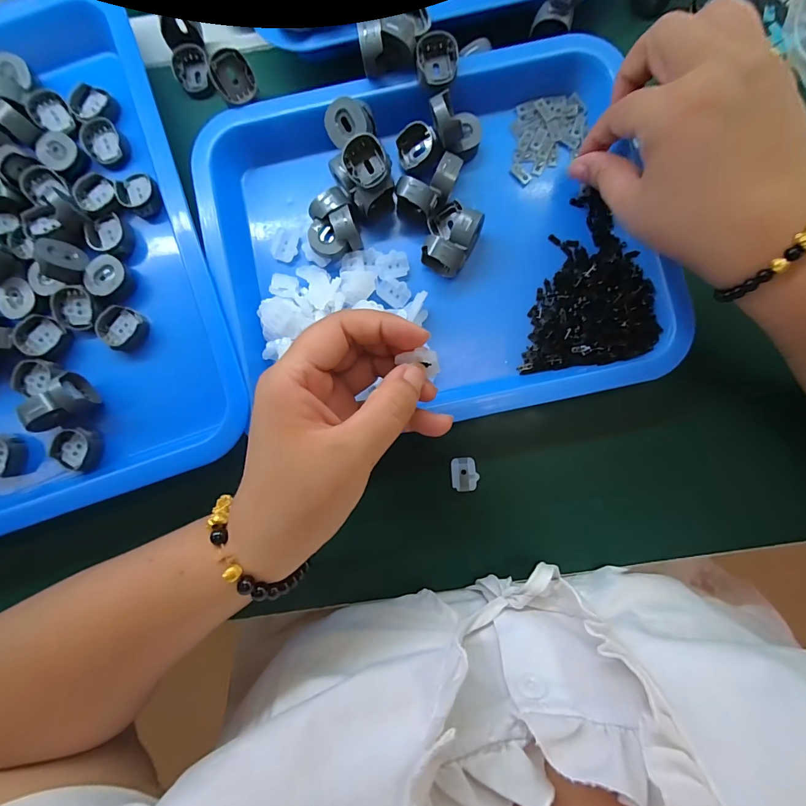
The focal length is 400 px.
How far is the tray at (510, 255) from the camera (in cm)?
26.2
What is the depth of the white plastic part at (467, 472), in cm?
26.2
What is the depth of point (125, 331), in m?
0.263
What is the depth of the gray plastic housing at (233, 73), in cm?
25.2
